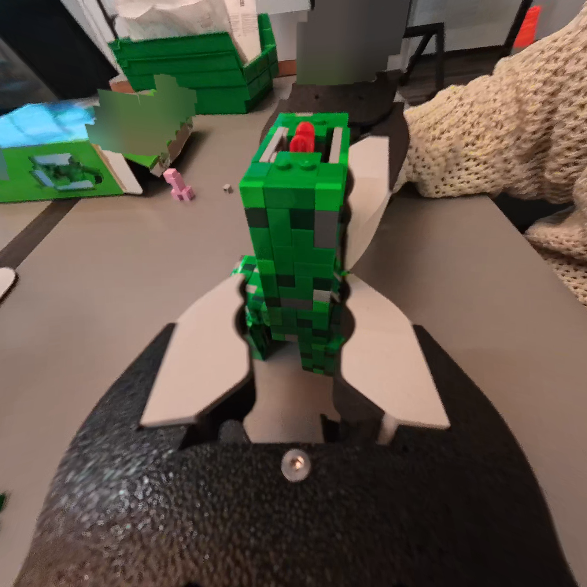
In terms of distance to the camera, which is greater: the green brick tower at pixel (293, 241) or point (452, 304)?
Point (452, 304).
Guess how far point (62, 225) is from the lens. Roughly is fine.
34 cm.
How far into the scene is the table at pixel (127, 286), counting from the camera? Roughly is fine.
26 cm.
